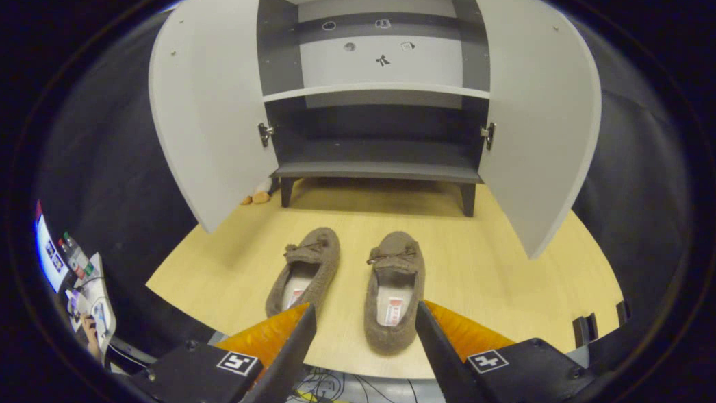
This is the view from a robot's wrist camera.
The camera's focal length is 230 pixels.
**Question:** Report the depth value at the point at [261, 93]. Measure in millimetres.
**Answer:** 374

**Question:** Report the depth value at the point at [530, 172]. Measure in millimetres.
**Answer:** 228

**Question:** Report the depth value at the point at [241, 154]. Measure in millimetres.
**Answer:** 347

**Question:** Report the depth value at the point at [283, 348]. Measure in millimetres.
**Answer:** 80

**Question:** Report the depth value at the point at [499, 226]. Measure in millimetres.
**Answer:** 440

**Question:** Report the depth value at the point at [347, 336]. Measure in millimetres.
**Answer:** 258

